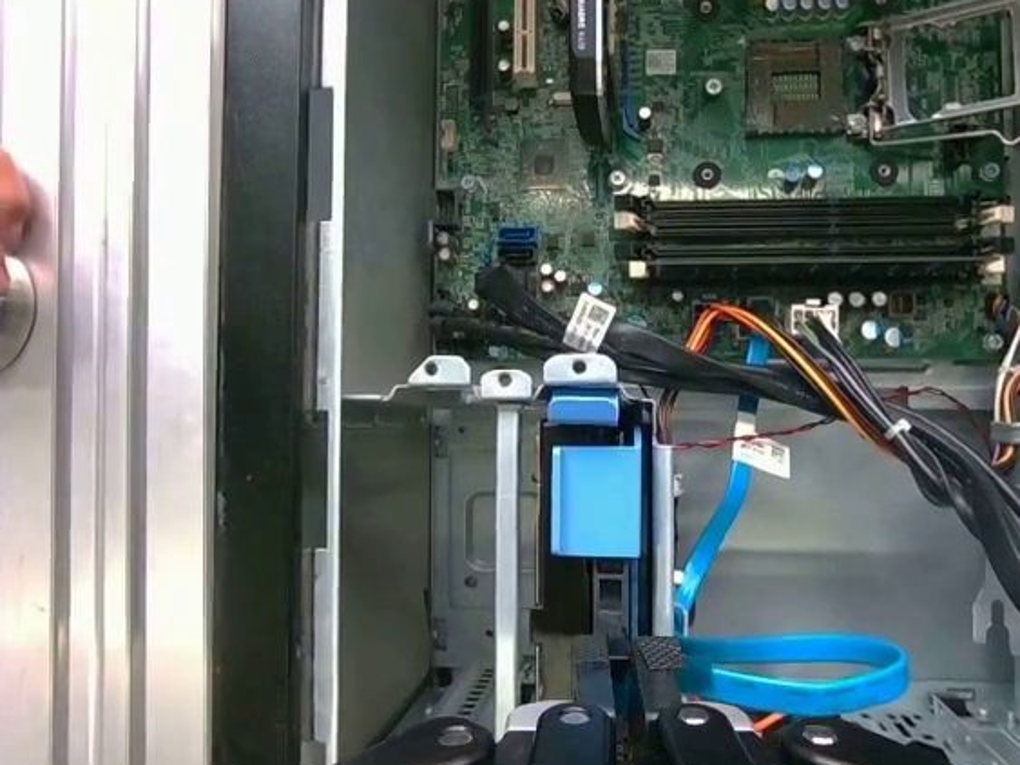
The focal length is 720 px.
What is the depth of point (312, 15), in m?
0.17
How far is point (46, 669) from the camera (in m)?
0.35
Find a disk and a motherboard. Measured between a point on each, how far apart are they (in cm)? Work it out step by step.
Disk: pixel (595, 503), depth ≈ 16.9 cm
Motherboard: pixel (796, 133), depth ≈ 30.8 cm
Offset across the image ≈ 16.4 cm
Depth offset = 30.8 - 16.9 = 13.9 cm
Total distance = √(offset across the image² + depth offset²) = √(16.4² + 13.9²) = 21.5 cm
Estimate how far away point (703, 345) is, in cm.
27.6
